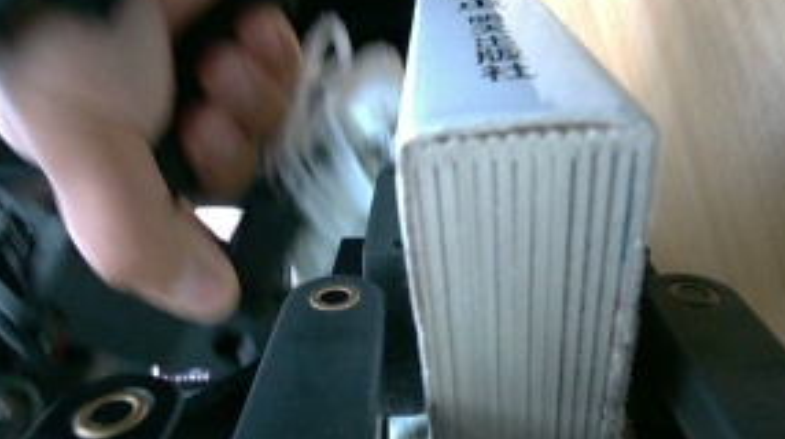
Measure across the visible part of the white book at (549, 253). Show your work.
Real size ≈ 2.4 cm
Edge pixels: (403, 239), (643, 262)
Size in pixels = √((643 - 403)² + (262 - 239)²) = 241 px
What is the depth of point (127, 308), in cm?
16.3
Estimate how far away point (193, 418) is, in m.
0.07
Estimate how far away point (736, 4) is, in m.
0.18
